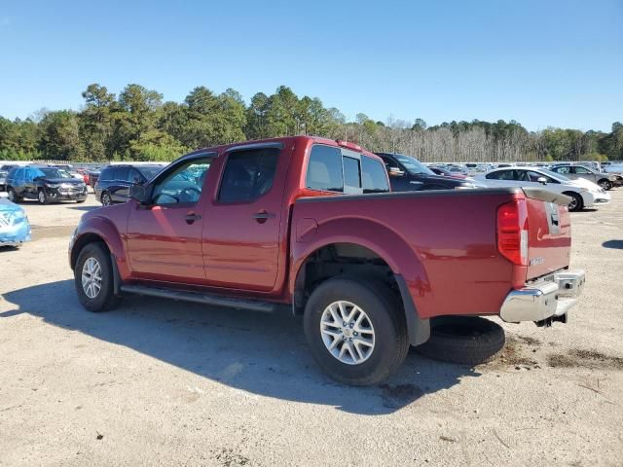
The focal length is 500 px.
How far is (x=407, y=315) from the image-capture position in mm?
3672

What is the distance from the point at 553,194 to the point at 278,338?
2919 mm

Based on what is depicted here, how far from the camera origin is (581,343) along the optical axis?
15.9ft

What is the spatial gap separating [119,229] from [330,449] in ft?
13.0

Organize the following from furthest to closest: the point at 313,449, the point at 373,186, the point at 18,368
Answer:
the point at 373,186 → the point at 18,368 → the point at 313,449

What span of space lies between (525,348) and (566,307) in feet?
3.87

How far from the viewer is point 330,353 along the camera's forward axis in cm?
402

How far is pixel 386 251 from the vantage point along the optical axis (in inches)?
147

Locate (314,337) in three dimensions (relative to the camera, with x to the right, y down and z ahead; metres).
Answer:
(0.03, 0.85, 4.09)

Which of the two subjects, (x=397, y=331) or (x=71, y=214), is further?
(x=71, y=214)

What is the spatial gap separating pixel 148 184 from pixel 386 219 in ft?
10.2

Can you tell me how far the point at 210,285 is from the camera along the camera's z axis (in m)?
5.06

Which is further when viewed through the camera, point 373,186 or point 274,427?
point 373,186

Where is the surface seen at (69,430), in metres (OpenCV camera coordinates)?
(-1.61, 1.31, 3.32)

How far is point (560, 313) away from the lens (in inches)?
146

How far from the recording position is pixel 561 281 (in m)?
3.78

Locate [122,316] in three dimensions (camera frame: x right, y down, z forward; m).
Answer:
(-2.26, 0.99, 5.95)

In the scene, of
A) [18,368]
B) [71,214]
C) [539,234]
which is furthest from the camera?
[71,214]

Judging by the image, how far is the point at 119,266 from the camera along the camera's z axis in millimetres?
5863

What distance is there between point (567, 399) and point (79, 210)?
65.9ft

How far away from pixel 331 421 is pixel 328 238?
1.39m

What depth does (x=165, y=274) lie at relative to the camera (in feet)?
17.8

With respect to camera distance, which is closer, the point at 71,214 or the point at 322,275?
the point at 322,275
